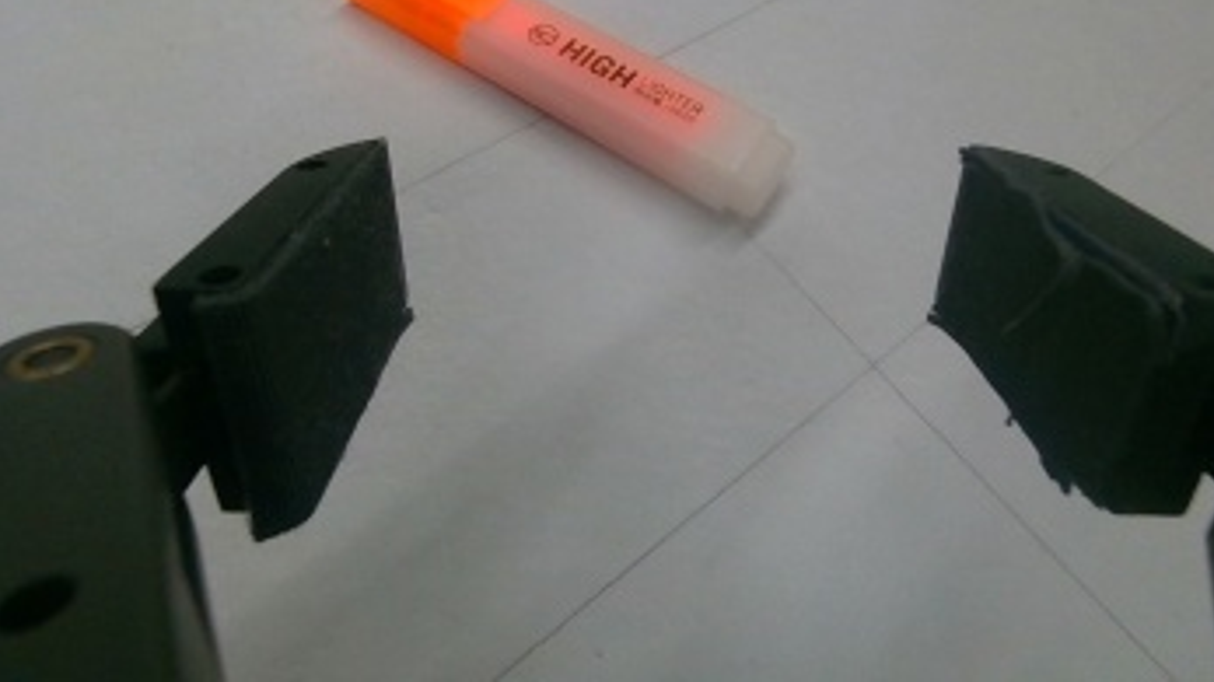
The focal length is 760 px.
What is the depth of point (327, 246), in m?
0.085
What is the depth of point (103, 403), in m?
0.063
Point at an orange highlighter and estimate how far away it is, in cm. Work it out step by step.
Position in the image: (568, 71)
Opposite edges: (542, 109), (588, 26)
Span in pixels = sqrt((588 - 542)^2 + (109 - 26)^2) = 95 px
True span ≈ 2.2 cm
Depth = focal length * true span / span in pixels = 760 * 2.2 / 95 = 17.6 cm
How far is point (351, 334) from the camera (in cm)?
9.2
